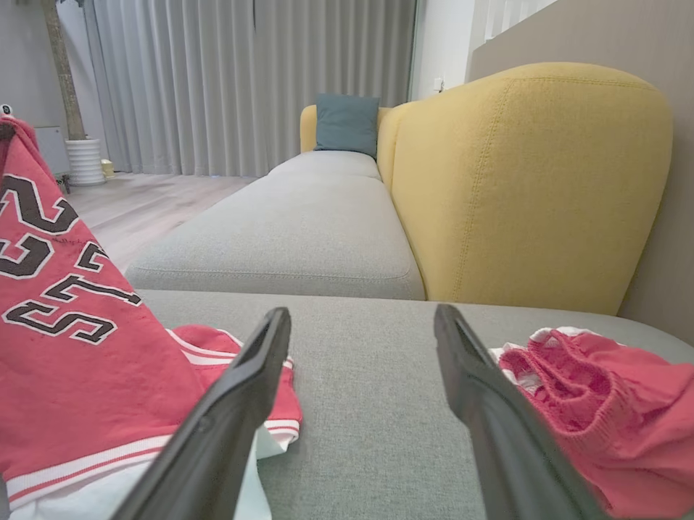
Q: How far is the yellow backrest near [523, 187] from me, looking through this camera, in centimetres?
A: 50.2 centimetres
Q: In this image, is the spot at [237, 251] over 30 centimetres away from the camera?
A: yes
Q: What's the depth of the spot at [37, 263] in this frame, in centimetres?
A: 27.3 centimetres
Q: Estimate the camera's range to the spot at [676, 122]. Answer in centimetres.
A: 51.9 centimetres
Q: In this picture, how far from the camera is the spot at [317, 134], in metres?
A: 2.702 metres
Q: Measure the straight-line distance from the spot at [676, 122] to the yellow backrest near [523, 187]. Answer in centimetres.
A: 26.8 centimetres
